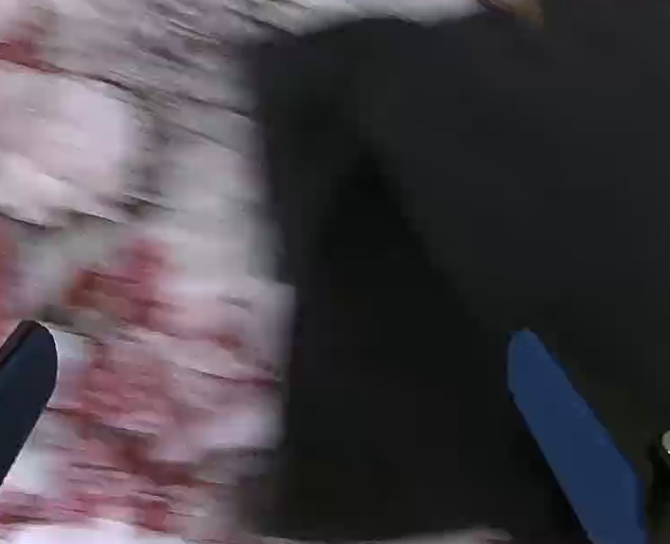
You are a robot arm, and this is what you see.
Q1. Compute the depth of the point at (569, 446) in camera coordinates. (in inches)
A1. approx. 3.5 inches

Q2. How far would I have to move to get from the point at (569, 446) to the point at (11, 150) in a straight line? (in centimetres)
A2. approx. 20.7 centimetres

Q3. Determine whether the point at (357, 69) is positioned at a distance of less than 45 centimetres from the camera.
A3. yep

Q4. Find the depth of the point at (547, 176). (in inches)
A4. approx. 8.1 inches

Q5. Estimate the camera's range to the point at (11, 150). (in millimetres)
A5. approx. 182 millimetres

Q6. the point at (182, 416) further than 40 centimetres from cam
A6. nope

